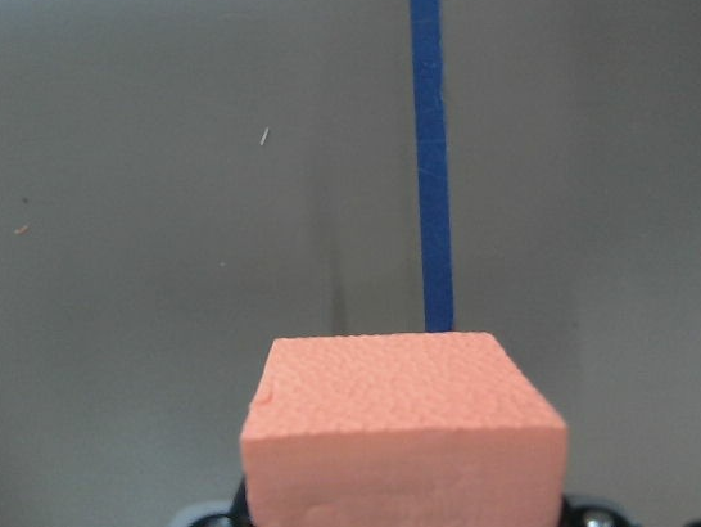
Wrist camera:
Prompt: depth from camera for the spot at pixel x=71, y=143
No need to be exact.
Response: Approx. 200 mm

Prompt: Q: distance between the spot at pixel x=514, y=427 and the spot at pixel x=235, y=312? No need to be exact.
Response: Approx. 115 mm

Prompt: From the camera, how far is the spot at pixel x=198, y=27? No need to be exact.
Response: Approx. 196 mm

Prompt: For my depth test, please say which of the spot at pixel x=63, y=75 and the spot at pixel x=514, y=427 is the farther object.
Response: The spot at pixel x=63, y=75

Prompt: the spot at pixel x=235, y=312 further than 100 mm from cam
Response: Yes

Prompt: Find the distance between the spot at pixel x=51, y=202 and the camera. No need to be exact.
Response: Approx. 202 mm

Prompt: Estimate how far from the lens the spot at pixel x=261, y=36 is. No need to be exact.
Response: Approx. 196 mm

